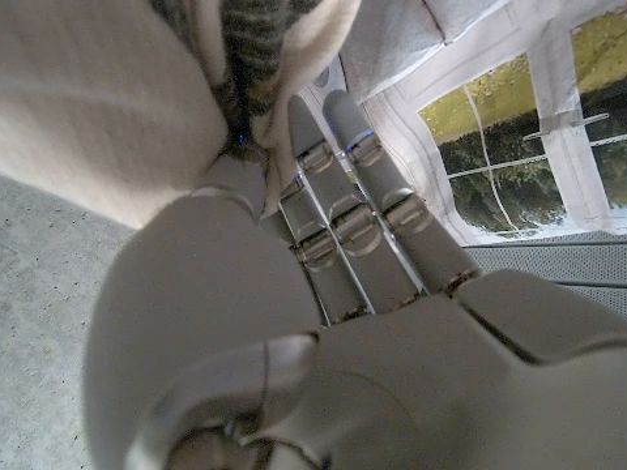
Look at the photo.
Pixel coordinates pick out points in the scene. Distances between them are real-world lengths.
Q1. Distance of the spot at (585, 157) relative to the spot at (537, 52)? Roughly is fine.
A1. 13 cm

Q2. How much distance separates the camera from the spot at (567, 144)? Roughly is fine.
A2. 38 cm

Q3. Depth of the spot at (592, 63) from the viewer? Roughly is fine.
A3. 33 cm

Q4. What's the length of the vector from the spot at (533, 99) to the spot at (557, 152)? Roughly is fine.
A4. 7 cm

Q5. If you stretched a string from the spot at (592, 63) straight to the spot at (567, 144), how long would it be? Roughly is fine.
A5. 8 cm

Q6. Is the spot at (585, 157) more than 20 cm from where the picture was taken?
A6. yes

Q7. Along the viewing direction, how far away is the spot at (533, 99)? Roughly is fine.
A7. 39 cm

Q8. Depth estimate for the spot at (537, 52), please. Roughly is fine.
A8. 37 cm

